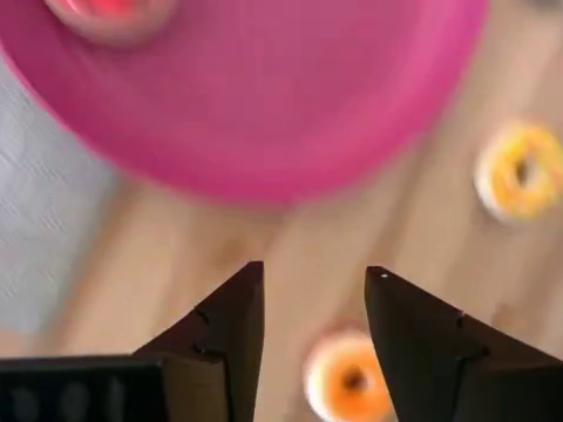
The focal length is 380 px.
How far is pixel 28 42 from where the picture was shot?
0.148 m

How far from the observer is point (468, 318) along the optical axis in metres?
0.073

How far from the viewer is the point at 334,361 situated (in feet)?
0.667

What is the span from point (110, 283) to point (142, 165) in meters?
0.063

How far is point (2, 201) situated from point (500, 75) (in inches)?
10.53

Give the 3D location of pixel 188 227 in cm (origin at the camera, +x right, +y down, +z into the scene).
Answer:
(-4.6, 0.8, 19.0)

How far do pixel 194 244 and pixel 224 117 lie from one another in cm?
6.4

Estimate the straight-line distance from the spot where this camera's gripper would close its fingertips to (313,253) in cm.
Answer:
9.8

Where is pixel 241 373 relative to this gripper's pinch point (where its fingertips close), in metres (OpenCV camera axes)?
(-0.019, 0.009, -0.040)

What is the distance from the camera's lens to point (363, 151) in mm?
187

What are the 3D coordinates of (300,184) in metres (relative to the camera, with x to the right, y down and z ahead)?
(0.009, -0.012, 0.179)

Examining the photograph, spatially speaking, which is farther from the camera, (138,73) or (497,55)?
(497,55)

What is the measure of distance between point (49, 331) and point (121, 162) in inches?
3.63

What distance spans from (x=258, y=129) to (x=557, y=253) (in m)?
0.214

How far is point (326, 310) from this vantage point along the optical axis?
213mm

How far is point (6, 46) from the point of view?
144mm

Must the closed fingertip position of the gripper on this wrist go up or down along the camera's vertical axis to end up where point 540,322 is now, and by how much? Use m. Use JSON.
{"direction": "down", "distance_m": 0.055}

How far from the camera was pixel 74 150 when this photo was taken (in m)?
0.173

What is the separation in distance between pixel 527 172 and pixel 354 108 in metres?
0.115

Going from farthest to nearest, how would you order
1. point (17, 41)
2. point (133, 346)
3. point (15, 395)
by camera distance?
point (133, 346) > point (17, 41) > point (15, 395)

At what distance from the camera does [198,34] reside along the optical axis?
0.570 feet

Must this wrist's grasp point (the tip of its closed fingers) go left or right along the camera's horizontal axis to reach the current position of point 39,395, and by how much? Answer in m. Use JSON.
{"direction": "left", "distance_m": 0.034}

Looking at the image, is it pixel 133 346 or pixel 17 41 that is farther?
pixel 133 346

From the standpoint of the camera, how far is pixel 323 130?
0.611ft

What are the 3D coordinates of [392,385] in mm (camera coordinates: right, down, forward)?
(26, 41, 87)

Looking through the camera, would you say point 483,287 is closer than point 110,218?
No

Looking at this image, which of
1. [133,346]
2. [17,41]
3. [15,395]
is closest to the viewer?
[15,395]
